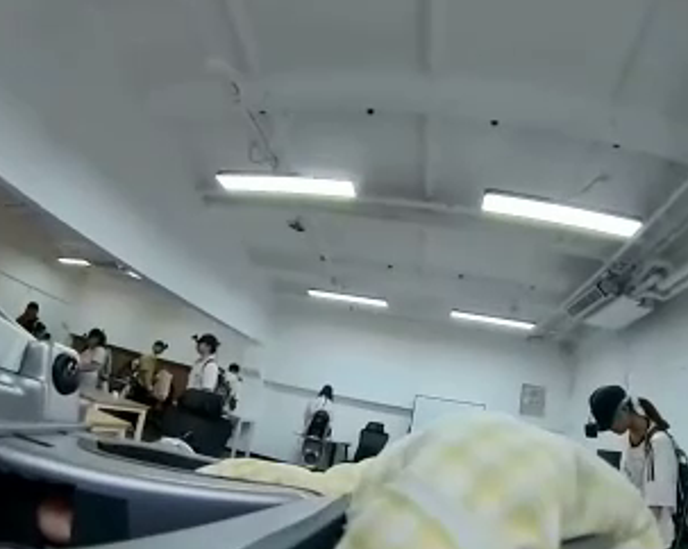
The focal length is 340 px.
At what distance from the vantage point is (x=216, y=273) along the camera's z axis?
15.948 ft

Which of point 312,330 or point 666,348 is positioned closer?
point 666,348

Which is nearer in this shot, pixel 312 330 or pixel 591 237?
pixel 591 237

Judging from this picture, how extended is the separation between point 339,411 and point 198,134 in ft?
14.281

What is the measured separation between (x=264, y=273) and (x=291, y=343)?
1291mm

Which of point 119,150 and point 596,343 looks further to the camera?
point 596,343

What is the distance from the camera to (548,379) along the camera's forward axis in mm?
4736

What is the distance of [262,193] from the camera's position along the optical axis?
158.58 inches

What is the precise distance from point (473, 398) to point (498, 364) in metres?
0.696

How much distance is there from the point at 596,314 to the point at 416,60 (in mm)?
3384

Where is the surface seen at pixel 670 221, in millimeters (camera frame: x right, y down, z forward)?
(2933, -616, 2324)

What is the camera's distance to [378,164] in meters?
3.445

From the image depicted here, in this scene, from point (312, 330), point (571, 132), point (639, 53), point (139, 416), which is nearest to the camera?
point (639, 53)

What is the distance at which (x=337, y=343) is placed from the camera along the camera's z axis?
5692 mm

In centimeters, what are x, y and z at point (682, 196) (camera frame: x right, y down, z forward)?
(282.4, -80.3, 210.9)

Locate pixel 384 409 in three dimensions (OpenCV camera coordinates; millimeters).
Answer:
(620, 2148, 5140)

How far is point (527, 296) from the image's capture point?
461.9 cm

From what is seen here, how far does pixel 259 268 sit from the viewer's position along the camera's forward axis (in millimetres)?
5776

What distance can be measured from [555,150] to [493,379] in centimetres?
367.8

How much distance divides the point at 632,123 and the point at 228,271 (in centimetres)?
507.4

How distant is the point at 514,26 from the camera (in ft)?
6.335

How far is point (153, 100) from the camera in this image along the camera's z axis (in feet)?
10.370

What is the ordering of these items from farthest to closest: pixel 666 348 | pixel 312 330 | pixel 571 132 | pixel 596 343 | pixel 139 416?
pixel 312 330 → pixel 596 343 → pixel 139 416 → pixel 666 348 → pixel 571 132
